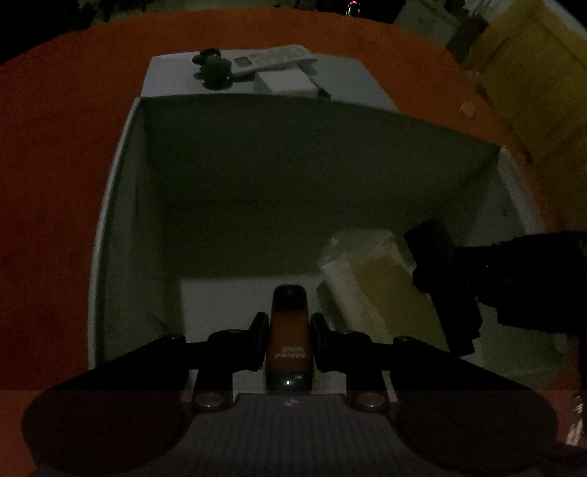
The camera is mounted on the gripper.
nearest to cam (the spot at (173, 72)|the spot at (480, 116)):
The spot at (173, 72)
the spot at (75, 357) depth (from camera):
193 millimeters
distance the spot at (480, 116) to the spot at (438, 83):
136 millimeters
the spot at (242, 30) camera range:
439 millimeters
